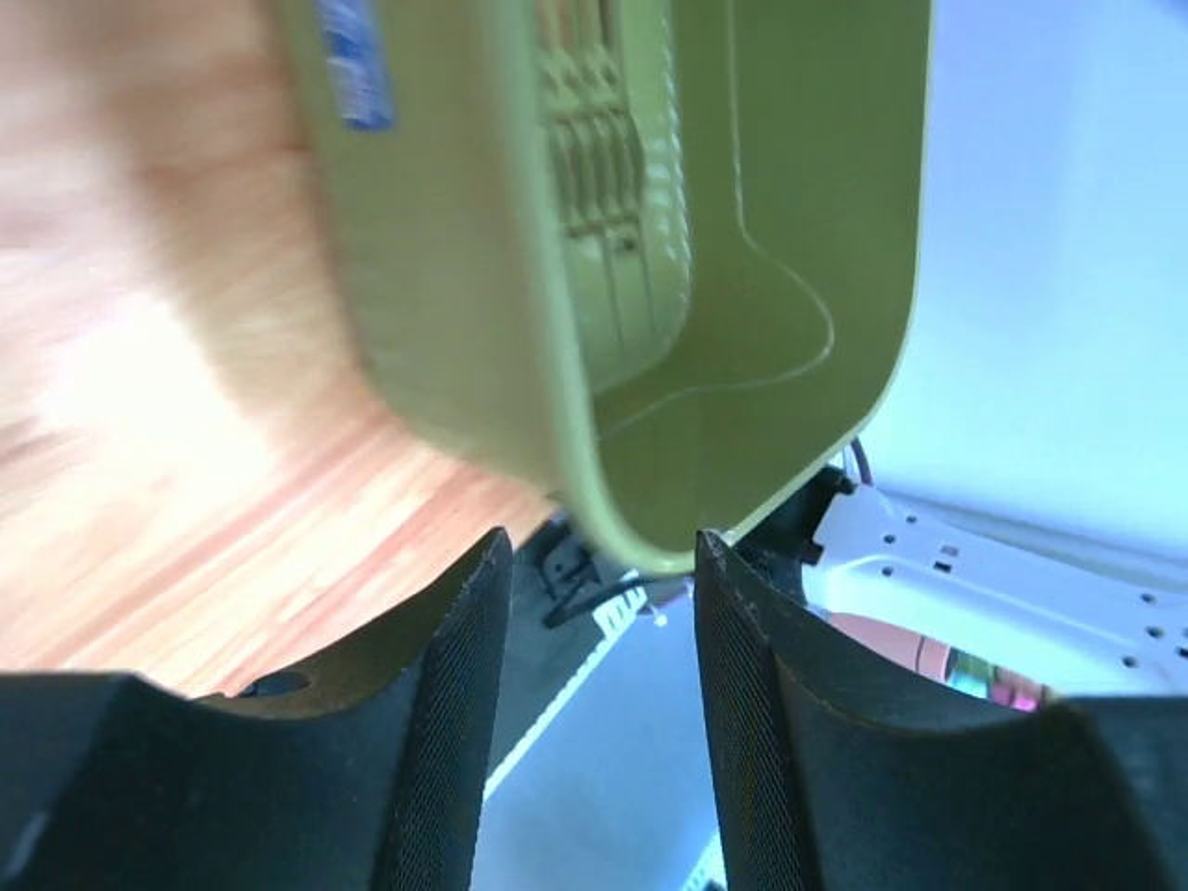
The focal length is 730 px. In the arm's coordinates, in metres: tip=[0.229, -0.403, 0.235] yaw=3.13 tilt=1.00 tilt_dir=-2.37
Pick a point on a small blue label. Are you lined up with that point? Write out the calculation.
Small blue label: pixel (357, 60)
Spot straight below the gripper: (202, 416)
Error right in the image ≈ 0.032 m
Error up in the image ≈ 0.124 m
Image right, in the arm's axes = (cos(yaw), sin(yaw)) = (cos(3.13), sin(3.13)) = (-1.000, 0.012)
Image up, in the arm's axes = (-sin(yaw), cos(yaw)) = (-0.012, -1.000)
Move = error right · image right + error up · image up = 0.032 · (-1.000, 0.012) + 0.124 · (-0.012, -1.000) = (-0.033, -0.124) m
Target = tip + move = (0.229, -0.403) + (-0.033, -0.124) = (0.196, -0.527) m
Length of the move = √((-0.033)² + (-0.124)²) = 0.128 m
Lined up (within 0.02 m)? 0.128 ≥ 0.02, so no
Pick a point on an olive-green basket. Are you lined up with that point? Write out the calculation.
Olive-green basket: pixel (624, 221)
Spot straight below the gripper: (202, 416)
Error right in the image ≈ 0.235 m
Error up in the image ≈ 0.089 m
Image right, in the arm's axes = (cos(yaw), sin(yaw)) = (cos(3.13), sin(3.13)) = (-1.000, 0.012)
Image up, in the arm's axes = (-sin(yaw), cos(yaw)) = (-0.012, -1.000)
Move = error right · image right + error up · image up = 0.235 · (-1.000, 0.012) + 0.089 · (-0.012, -1.000) = (-0.236, -0.086) m
Target = tip + move = (0.229, -0.403) + (-0.236, -0.086) = (-0.007, -0.489) m
Length of the move = √((-0.236)² + (-0.086)²) = 0.251 m
Lined up (within 0.02 m)? 0.251 ≥ 0.02, so no
